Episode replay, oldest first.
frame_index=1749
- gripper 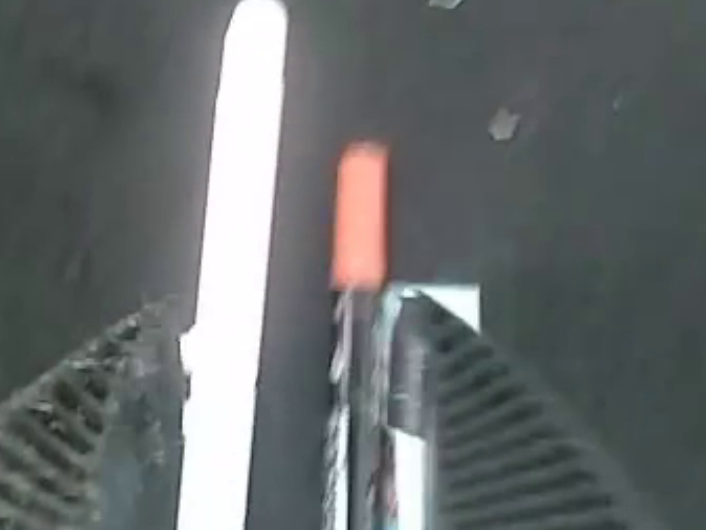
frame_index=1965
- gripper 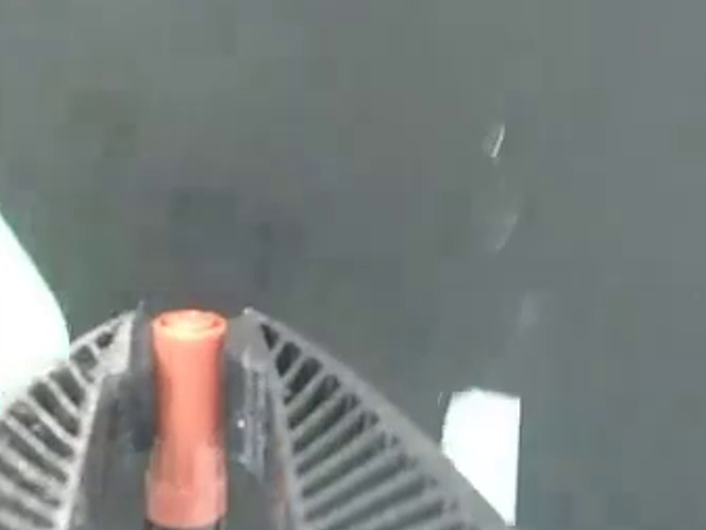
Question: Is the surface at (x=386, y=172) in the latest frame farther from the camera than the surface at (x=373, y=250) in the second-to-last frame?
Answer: yes

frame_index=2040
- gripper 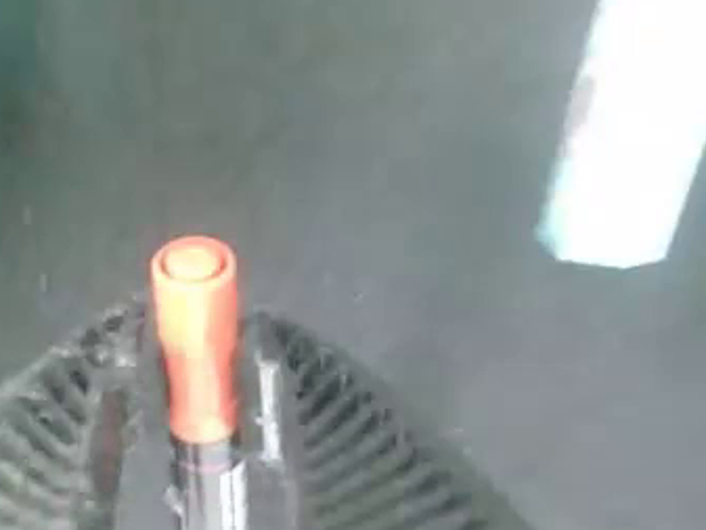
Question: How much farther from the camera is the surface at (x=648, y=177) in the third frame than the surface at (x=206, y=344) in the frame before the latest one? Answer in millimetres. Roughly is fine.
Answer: 70 millimetres

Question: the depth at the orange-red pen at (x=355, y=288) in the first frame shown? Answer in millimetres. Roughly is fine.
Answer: about 189 millimetres

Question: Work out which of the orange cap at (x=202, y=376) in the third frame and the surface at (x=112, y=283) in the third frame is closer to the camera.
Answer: the orange cap at (x=202, y=376) in the third frame

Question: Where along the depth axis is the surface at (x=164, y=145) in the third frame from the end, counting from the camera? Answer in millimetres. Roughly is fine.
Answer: about 187 millimetres

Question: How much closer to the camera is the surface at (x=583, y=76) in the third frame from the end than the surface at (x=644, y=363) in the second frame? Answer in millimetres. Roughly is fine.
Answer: 107 millimetres

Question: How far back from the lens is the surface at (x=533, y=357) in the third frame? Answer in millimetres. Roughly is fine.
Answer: about 216 millimetres

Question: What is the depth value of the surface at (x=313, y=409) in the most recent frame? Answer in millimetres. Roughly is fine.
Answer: about 111 millimetres

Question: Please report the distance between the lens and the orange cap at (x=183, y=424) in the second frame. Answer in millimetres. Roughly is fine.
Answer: about 135 millimetres

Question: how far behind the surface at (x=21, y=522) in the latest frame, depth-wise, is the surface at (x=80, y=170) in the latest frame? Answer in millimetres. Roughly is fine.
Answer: about 100 millimetres

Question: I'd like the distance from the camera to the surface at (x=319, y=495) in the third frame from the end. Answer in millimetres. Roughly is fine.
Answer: about 192 millimetres

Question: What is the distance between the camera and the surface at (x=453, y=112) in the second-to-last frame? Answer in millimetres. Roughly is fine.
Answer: about 329 millimetres

